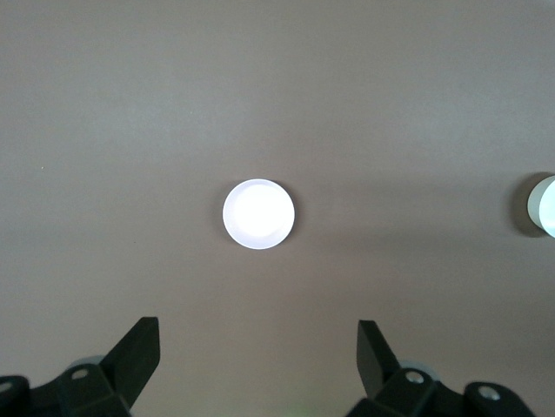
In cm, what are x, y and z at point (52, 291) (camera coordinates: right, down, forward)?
(-42.7, 15.7, 63.6)

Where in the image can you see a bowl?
(544, 205)

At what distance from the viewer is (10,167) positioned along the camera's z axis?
1.972ft

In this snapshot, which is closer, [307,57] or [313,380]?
[307,57]

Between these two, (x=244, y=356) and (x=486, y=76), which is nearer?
(x=486, y=76)

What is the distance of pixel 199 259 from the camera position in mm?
622

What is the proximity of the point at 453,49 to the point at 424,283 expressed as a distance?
410 millimetres

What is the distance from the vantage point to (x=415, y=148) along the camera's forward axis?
1.918 ft

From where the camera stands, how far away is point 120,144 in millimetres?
592

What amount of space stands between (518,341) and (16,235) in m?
0.964

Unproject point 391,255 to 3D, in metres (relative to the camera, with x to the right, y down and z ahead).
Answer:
(0.208, 0.086, 0.614)

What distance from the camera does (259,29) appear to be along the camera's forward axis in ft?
1.833

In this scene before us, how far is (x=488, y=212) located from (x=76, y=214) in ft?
2.449

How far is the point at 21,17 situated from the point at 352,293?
739mm

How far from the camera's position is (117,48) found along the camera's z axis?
56.7cm

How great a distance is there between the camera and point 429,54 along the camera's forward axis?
1.839ft

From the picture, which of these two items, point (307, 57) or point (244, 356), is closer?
point (307, 57)

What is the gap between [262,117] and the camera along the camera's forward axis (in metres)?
0.581
